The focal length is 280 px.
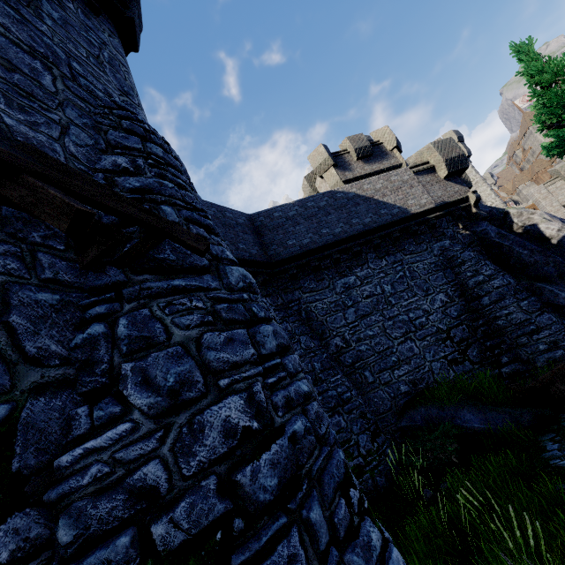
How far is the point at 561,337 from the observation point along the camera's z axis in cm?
970

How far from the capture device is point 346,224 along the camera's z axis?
12336mm

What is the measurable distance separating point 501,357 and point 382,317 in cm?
450

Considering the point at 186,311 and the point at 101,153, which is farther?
the point at 101,153

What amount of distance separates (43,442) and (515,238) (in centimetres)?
1591

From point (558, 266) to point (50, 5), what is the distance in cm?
1696

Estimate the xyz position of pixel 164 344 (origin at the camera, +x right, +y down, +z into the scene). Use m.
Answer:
(-1.16, 0.61, 2.78)

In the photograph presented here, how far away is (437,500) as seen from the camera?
6043 mm

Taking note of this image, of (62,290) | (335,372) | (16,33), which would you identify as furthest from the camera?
(335,372)

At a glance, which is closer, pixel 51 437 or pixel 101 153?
pixel 51 437

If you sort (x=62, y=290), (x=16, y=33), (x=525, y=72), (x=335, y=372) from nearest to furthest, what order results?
1. (x=62, y=290)
2. (x=16, y=33)
3. (x=335, y=372)
4. (x=525, y=72)

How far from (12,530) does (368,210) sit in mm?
13175

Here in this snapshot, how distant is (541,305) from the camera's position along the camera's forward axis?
10359 mm

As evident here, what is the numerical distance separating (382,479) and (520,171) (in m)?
91.0

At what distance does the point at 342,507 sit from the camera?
126 inches

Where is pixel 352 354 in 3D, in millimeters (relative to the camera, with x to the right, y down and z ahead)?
(2645, 2712, 10648)

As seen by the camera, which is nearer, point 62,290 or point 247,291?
point 62,290

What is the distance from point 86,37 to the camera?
6.00 meters

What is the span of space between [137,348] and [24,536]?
138cm

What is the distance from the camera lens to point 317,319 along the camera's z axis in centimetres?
1110

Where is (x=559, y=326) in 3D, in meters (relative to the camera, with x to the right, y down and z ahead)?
(9.68, 1.53, 9.88)

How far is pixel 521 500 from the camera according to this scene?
478cm

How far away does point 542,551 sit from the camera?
3.60m
